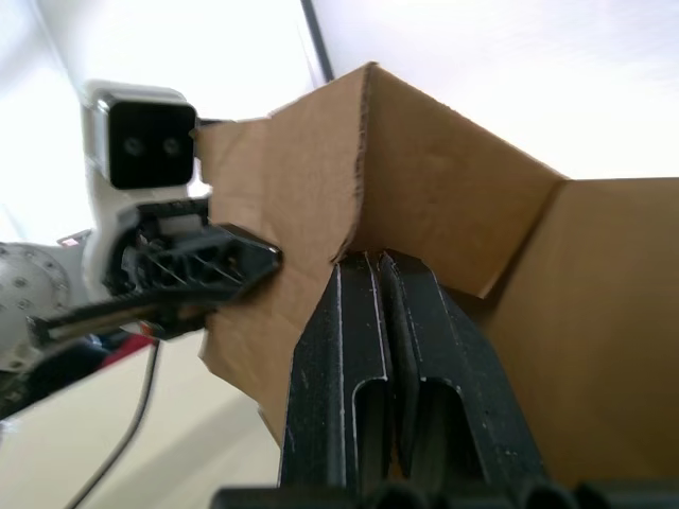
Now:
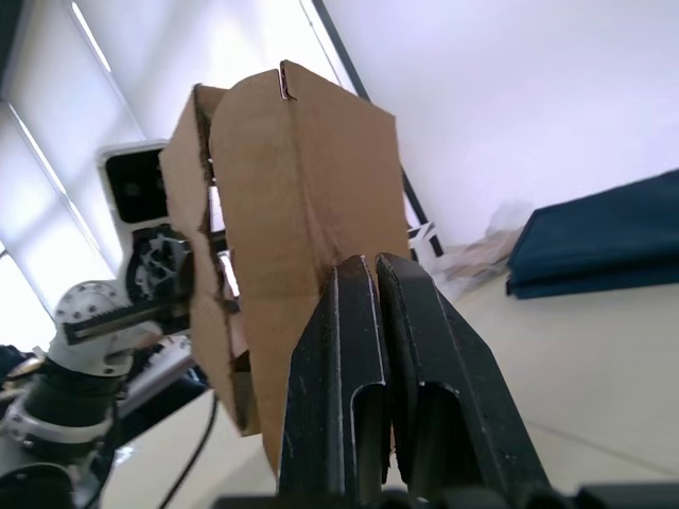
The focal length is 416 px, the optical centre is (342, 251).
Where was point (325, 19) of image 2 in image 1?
out of view
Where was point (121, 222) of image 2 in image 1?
moved
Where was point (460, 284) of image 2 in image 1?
hidden
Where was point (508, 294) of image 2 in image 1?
hidden
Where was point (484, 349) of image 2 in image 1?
on the gripper
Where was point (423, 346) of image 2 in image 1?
on the gripper
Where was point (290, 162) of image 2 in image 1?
moved
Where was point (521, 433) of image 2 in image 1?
on the gripper
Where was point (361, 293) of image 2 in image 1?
on the gripper
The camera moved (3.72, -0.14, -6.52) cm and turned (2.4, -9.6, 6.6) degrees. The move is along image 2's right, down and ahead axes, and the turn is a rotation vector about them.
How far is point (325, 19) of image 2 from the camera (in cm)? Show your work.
In image 1: out of view, so can't triangulate
Depth ≈ 104.5 cm
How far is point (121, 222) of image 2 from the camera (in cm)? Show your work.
In image 1: it moved, so can't triangulate
Depth ≈ 22.5 cm
